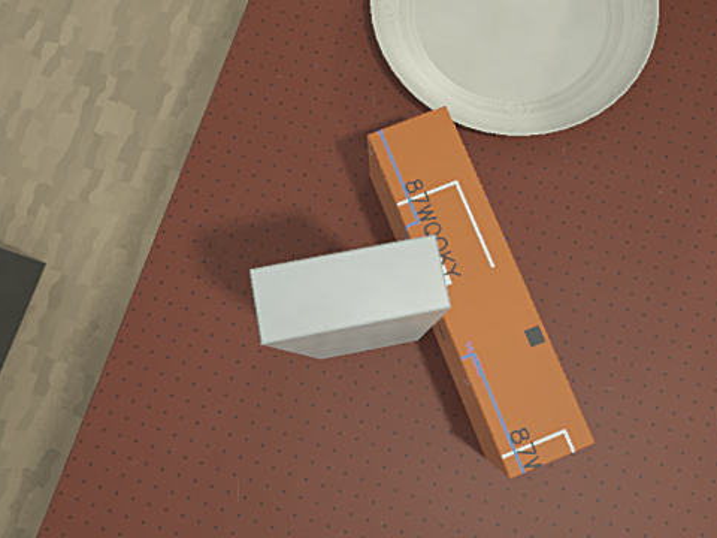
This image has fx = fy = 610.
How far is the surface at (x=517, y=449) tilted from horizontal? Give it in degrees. 0
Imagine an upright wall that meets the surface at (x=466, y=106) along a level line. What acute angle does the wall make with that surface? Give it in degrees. 66
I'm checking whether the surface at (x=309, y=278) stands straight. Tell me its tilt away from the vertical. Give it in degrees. 90
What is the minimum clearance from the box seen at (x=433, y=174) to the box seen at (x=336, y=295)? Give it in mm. 9
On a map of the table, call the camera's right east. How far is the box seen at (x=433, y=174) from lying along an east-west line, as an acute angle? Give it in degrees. 69
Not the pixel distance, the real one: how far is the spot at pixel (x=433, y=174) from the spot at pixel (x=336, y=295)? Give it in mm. 196
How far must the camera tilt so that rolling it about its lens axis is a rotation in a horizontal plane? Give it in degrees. 10
